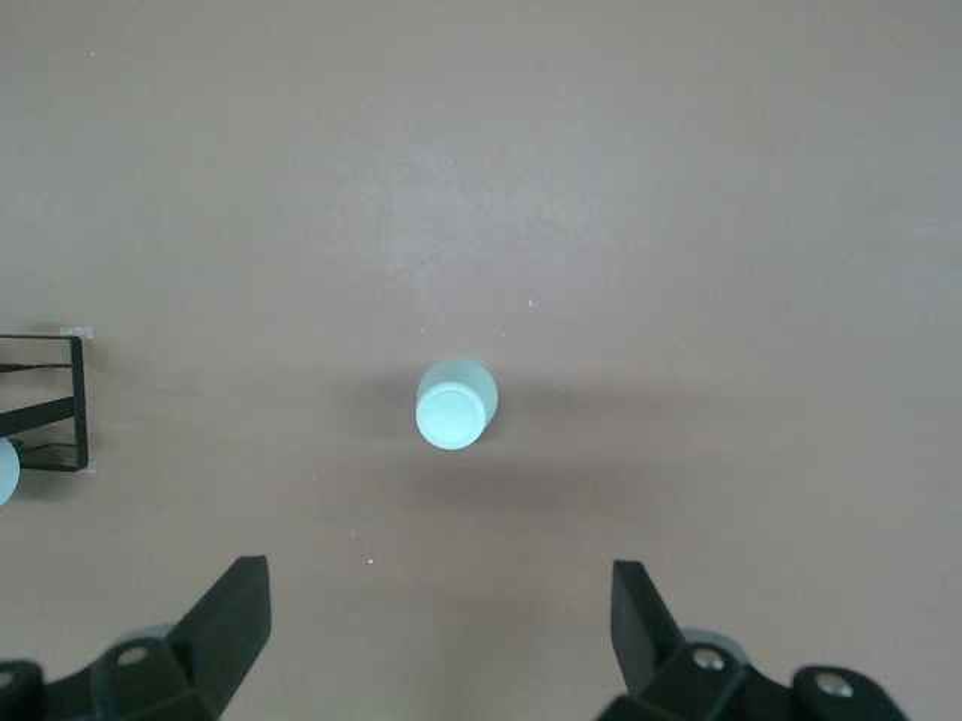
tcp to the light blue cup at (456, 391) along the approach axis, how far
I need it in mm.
About 308mm
